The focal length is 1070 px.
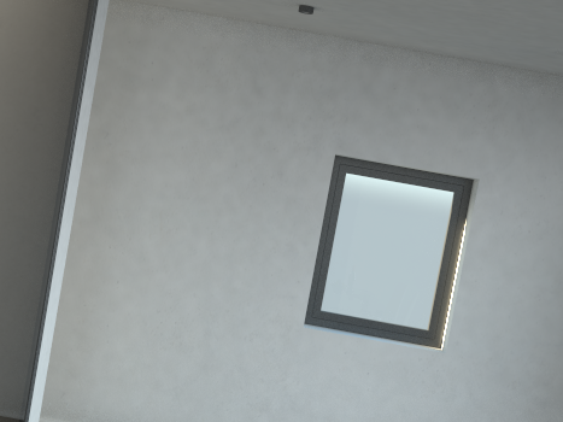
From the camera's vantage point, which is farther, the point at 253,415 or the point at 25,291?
the point at 253,415

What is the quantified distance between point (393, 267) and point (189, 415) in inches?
63.4

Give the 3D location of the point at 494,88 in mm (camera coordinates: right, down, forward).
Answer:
(1303, -745, 6661)

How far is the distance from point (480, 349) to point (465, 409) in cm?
39

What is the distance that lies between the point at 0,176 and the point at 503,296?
394cm

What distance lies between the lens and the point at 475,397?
6.70 meters

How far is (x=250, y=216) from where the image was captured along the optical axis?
6673 millimetres

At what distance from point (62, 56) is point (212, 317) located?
2.83 m

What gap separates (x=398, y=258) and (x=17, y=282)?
10.9 ft

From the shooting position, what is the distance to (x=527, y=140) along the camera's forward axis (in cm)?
667

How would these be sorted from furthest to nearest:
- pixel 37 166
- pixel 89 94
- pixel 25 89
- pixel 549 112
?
pixel 549 112, pixel 89 94, pixel 37 166, pixel 25 89

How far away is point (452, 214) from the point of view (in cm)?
688

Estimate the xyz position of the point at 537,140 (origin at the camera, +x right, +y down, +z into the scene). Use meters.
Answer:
(1.56, -0.43, 6.67)

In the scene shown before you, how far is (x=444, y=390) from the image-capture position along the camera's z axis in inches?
264

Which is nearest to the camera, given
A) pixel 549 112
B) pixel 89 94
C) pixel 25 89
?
pixel 25 89

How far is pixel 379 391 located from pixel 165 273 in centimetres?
153

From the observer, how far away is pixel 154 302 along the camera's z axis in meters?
6.68

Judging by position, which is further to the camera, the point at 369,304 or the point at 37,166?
the point at 369,304

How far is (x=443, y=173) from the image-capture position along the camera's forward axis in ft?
22.0

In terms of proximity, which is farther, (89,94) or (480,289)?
(480,289)

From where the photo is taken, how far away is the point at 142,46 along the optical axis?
665 centimetres

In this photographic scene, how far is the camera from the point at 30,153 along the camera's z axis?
3945 millimetres

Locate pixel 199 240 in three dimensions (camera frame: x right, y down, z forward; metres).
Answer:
(-0.51, 0.19, 6.67)
